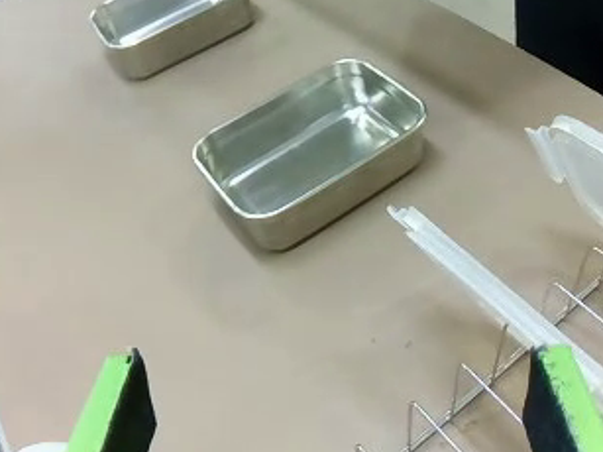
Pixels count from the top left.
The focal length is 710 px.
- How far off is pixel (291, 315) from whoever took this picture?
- Approx. 0.537 m.
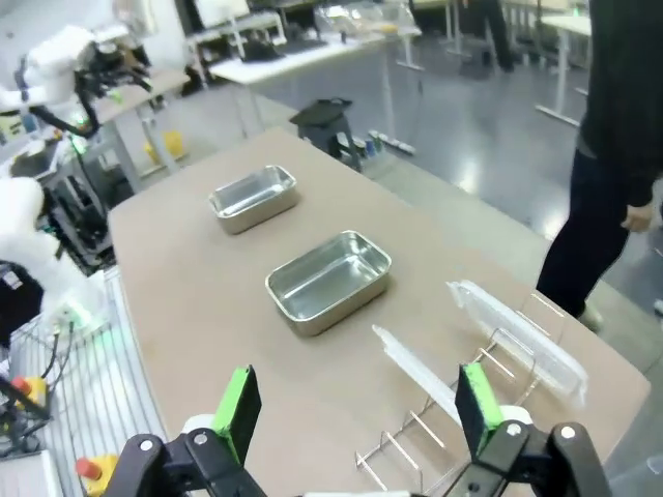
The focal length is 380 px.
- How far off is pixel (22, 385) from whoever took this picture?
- Approx. 0.625 m.
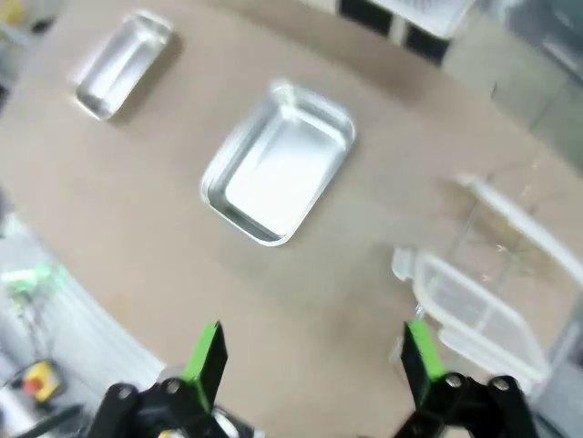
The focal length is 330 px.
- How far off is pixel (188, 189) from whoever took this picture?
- Approx. 0.452 m.
